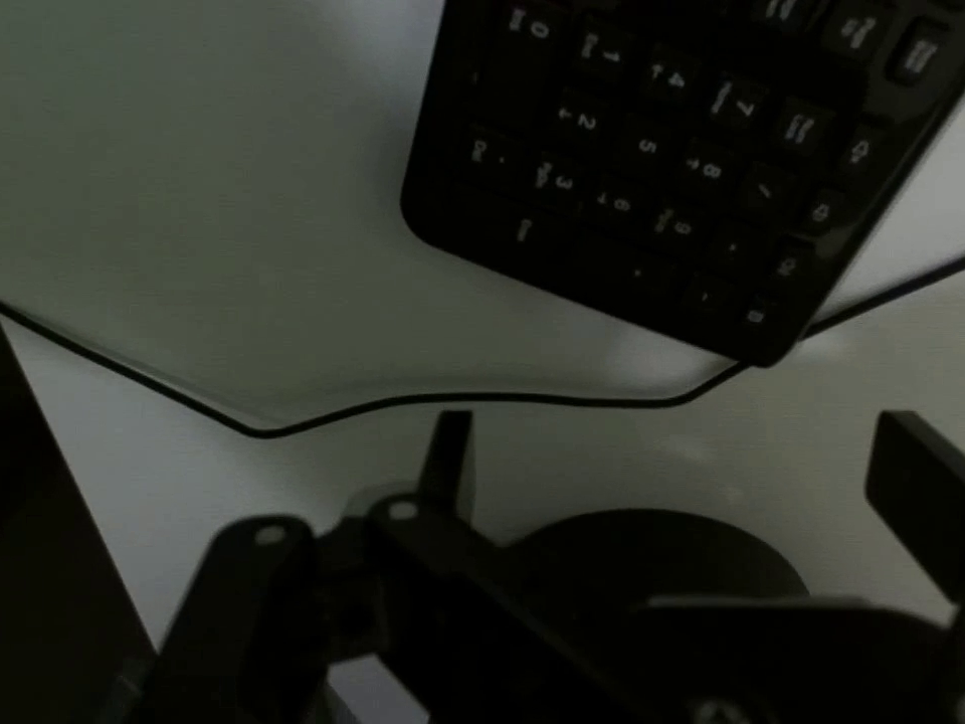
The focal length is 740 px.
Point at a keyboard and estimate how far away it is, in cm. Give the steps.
Position in the image: (669, 144)
Edge pixels: (404, 183), (903, 183)
Size in pixels = 903 - 404 = 499 px
True size ~ 14.6 cm
Depth = focal length * true size / size in pixels = 740 * 14.6 / 499 = 21.7 cm
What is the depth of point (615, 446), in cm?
30.9
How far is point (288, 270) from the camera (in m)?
0.27
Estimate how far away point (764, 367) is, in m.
0.25
